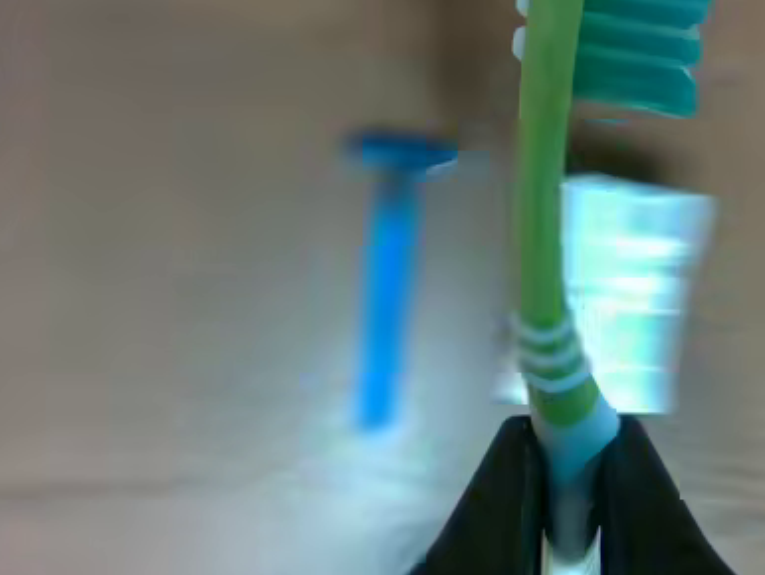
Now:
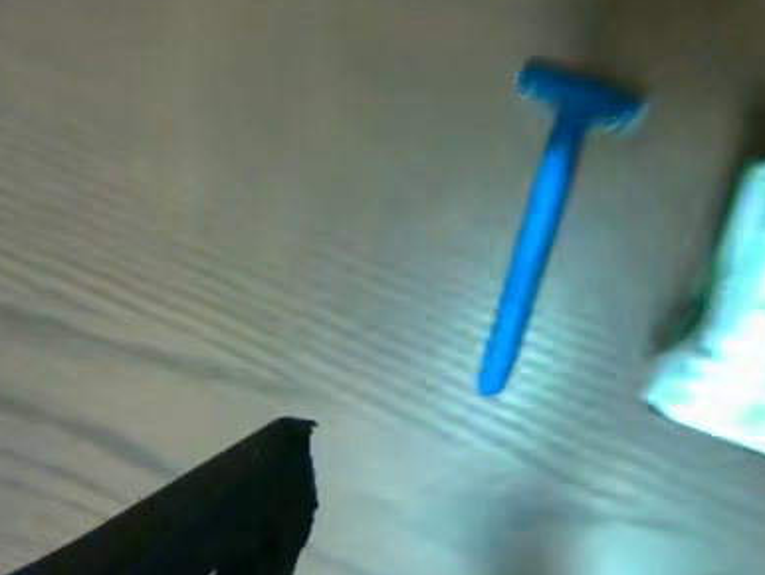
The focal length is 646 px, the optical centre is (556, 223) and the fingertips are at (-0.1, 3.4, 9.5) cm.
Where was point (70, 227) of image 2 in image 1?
out of view
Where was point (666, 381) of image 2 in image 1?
[513, 377]
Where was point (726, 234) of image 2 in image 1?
[561, 242]
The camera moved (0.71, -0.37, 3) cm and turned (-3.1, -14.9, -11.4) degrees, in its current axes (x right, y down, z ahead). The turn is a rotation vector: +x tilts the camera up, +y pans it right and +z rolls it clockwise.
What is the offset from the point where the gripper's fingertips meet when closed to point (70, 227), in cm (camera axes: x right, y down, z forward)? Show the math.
Match in image 1: out of view, so can't triangulate
Depth by eye ≈ 25.1 cm
Right of the camera ≈ -19.1 cm
Down from the camera ≈ 0.1 cm
From the fingertips = (right, down, depth) - fingertips = (-19.1, 0.1, 25.1) - (-0.1, 3.4, 9.5) = (-19.0, -3.3, 15.6) cm
Between the fingers? no
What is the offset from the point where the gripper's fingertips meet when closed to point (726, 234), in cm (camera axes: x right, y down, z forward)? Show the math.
Match in image 1: (561, 242)
Lens distortion: small
Corrected for the turn = (561, 242) rotated by (3.1, 14.9, 11.4) degrees = (732, 225)
Parallax in y = 225 - 234 = -9 px, too small to triangulate
Depth by eye ≈ 19.5 cm
Right of the camera = (x - centre x) · depth / focal length = (726 - 556) · 19.5 / 646 = 5.1 cm
Down from the camera = (y - centre y) · depth / focal length = (234 - 223) · 19.5 / 646 = 0.3 cm
From the fingertips = (right, down, depth) - fingertips = (5.1, 0.3, 19.5) - (-0.1, 3.4, 9.5) = (5.2, -3.1, 10.0) cm
Between the fingers? no
